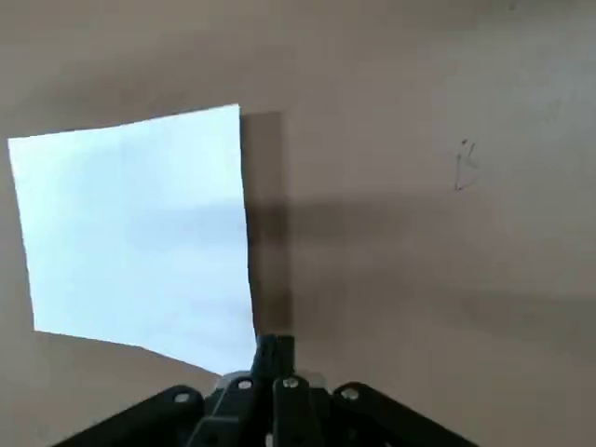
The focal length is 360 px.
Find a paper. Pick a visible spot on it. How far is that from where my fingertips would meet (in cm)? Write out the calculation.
Where the fingertips would meet: at (279, 351), depth ≈ 15.6 cm
Paper: at (133, 221), depth ≈ 32.2 cm
Ahead = object depth − fingertip depth = 32.2 − 15.6 = 16.6 cm
Right of the fingertips ≈ -14.0 cm
Down from the fingertips ≈ -5.8 cm
Distance = √(ahead² + right² + down²) = √(16.6² + (-14.0)² + (-5.8)²) = 22.5 cm
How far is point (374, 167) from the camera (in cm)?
24.8
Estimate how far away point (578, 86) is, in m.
0.202
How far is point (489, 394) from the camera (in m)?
0.244
